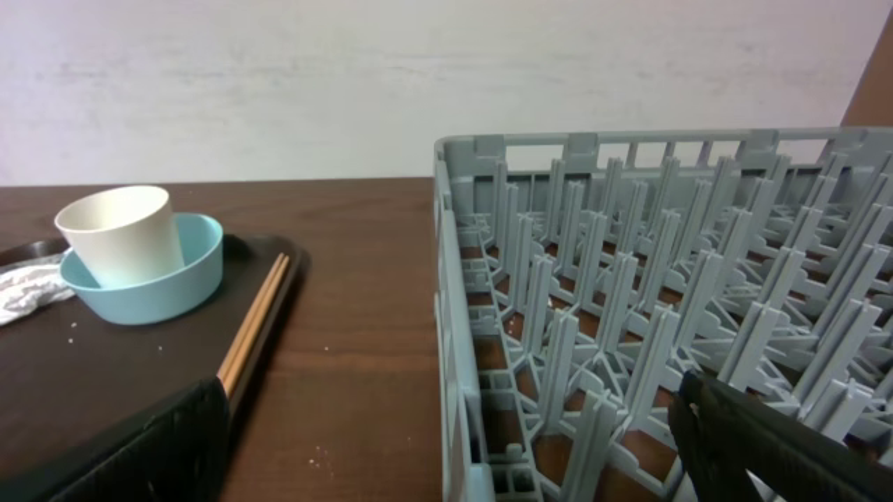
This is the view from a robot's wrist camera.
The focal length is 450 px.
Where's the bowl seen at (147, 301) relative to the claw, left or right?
Left, I think.
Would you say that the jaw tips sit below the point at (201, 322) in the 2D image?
Yes.
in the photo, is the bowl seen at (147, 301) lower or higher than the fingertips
In the photo, the bowl seen at (147, 301) appears higher than the fingertips.
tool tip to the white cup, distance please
I estimate 12.7in.
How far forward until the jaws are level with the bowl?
8.7in from the fingertips.
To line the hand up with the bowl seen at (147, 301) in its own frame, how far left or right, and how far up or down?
It's 8.9in left and 4.2in down in the gripper's frame.
